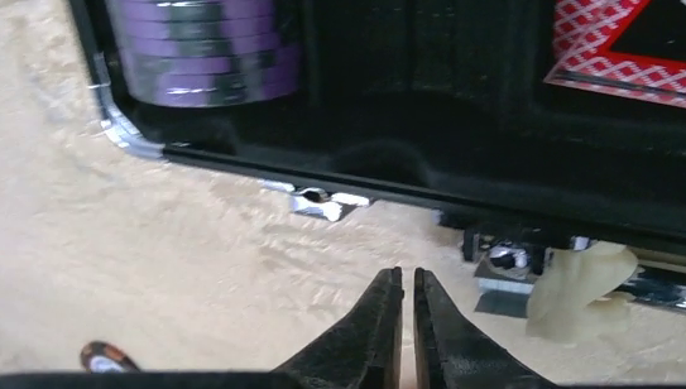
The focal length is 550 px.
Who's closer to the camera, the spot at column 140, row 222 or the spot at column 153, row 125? spot at column 153, row 125
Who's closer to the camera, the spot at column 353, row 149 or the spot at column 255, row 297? spot at column 353, row 149
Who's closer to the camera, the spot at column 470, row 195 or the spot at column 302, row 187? spot at column 470, row 195
